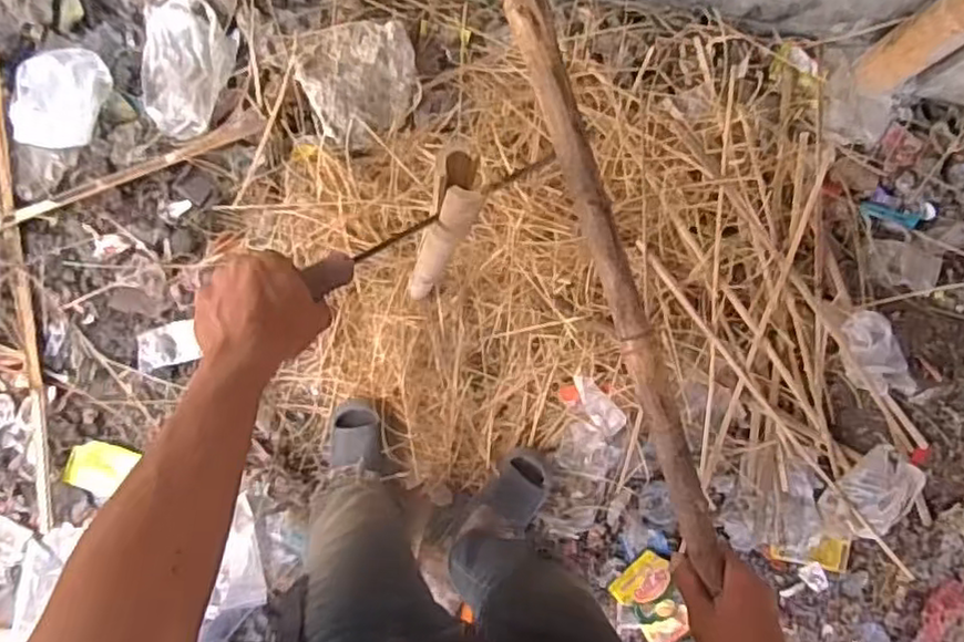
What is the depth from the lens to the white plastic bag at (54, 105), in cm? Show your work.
Edges: (11, 96), (110, 96)
Actual span across the view ≈ 18.6 cm
Span in pixels = 110 - 11 = 99 px
Focal length ≈ 710 px
Distance from the camera = focal length × actual span / span in pixels = 710 × 18.6 / 99 = 133.4 cm
